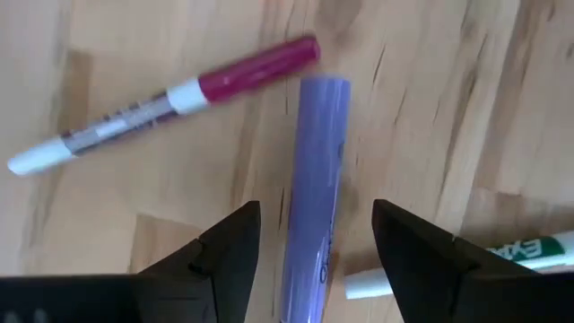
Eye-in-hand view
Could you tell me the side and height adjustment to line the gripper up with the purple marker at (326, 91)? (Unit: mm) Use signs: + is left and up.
[-1, 43]
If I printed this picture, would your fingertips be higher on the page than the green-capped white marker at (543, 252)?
yes
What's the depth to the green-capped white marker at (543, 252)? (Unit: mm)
103
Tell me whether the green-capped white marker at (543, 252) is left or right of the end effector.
right
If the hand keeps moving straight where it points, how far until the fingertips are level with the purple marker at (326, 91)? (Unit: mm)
5
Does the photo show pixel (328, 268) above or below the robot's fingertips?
below
